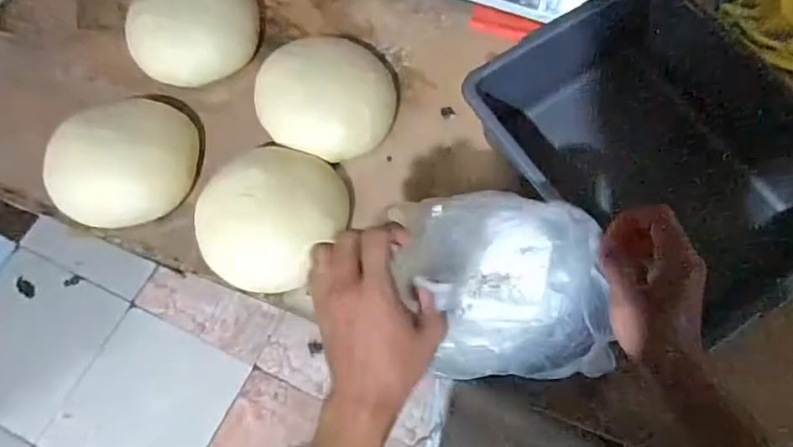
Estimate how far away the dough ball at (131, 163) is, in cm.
67.2
